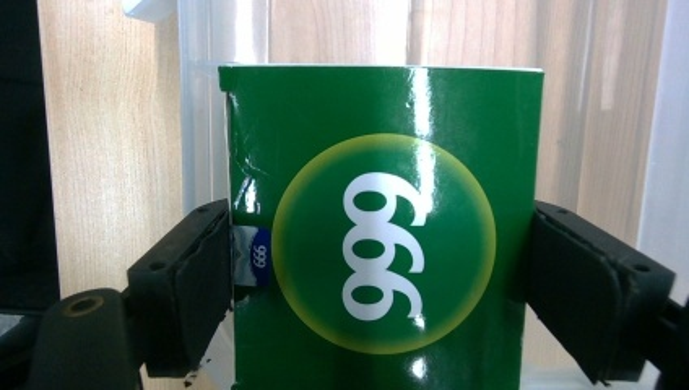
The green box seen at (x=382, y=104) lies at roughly 2.9in from the camera.
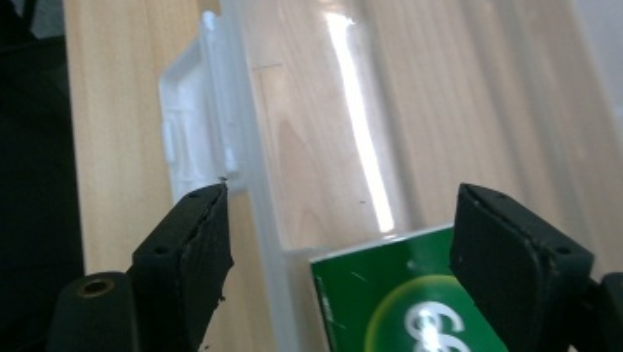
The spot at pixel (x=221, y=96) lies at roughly 5.1in from the camera.
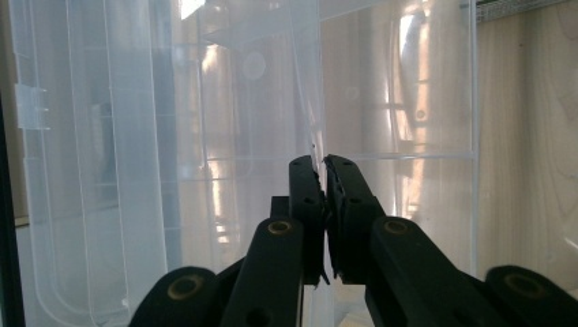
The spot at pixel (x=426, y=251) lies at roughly 2.5in from the camera.
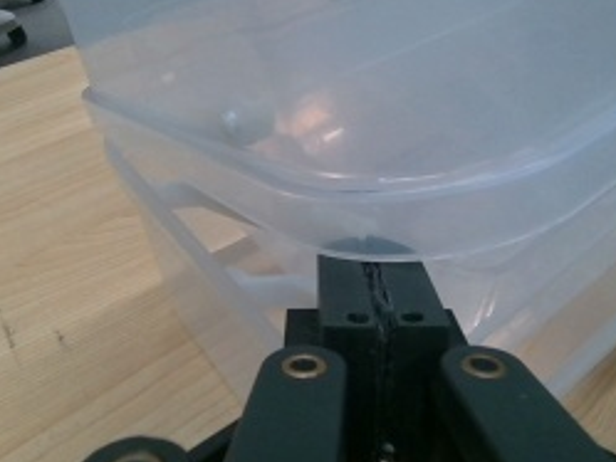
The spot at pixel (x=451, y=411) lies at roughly 2.7in from the camera.
